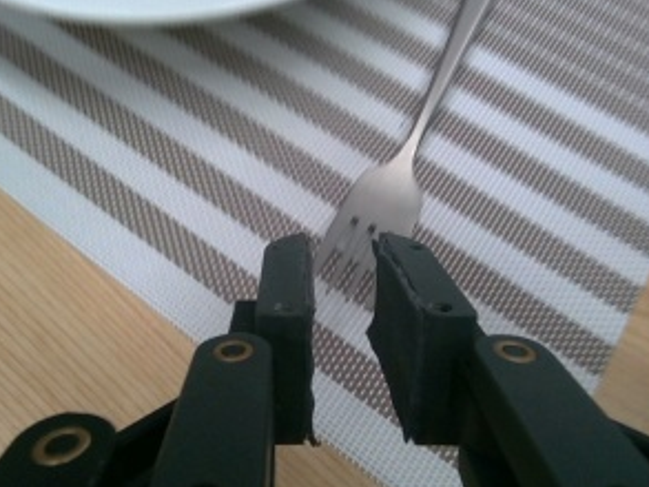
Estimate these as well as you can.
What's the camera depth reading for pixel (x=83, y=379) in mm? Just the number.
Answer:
133
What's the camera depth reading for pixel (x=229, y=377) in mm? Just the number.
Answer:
63
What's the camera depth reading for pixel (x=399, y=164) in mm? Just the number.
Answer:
165
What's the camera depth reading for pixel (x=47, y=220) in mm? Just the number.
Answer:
150
